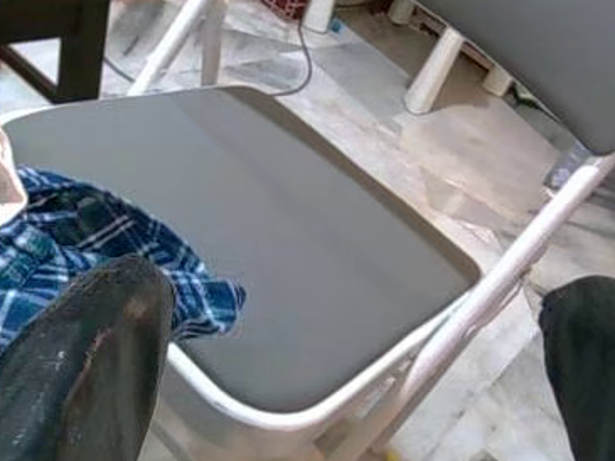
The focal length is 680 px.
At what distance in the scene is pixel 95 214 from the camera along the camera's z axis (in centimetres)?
25.3

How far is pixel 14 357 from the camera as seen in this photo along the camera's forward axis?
6.9 centimetres

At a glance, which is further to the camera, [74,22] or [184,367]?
[74,22]

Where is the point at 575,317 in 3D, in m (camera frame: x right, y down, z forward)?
(0.037, 0.012, 0.092)

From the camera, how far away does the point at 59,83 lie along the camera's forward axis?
84.2 centimetres

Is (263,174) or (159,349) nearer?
(159,349)

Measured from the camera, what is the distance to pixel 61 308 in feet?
0.26

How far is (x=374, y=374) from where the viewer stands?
0.51 m

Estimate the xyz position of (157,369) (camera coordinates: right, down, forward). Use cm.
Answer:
(-2.2, 2.1, 10.0)

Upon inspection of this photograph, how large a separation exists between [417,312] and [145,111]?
1.052 ft

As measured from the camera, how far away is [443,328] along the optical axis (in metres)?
0.58

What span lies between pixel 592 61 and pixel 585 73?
10 millimetres

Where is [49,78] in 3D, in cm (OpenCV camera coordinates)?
(-35.6, -21.0, 94.6)

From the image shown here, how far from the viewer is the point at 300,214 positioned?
0.63 metres

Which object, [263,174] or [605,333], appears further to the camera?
[263,174]

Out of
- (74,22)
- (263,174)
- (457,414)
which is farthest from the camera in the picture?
(457,414)

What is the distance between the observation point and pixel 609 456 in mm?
80

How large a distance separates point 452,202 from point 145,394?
54.87 inches

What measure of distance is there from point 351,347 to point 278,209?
0.529 feet

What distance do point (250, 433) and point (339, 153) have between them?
38.3cm

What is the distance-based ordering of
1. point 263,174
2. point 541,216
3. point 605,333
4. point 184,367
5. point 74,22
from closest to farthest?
point 605,333 < point 184,367 < point 541,216 < point 263,174 < point 74,22

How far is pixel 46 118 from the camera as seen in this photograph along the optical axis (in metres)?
0.59

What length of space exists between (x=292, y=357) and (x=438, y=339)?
151mm
